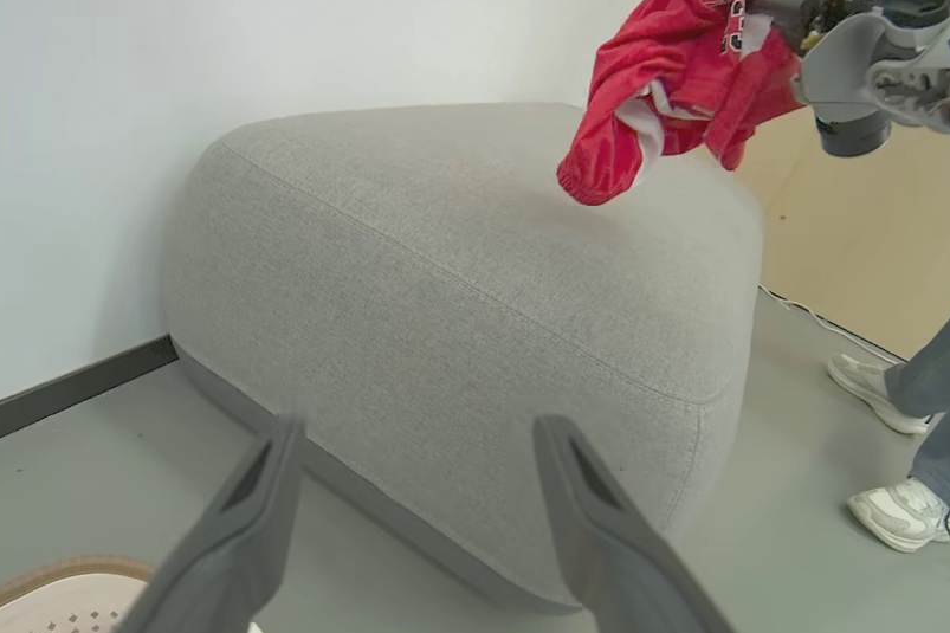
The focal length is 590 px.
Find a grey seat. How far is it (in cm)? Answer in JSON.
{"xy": [477, 296], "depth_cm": 44.9}
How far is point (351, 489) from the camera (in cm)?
61.0
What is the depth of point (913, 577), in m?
0.886
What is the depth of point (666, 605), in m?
0.066
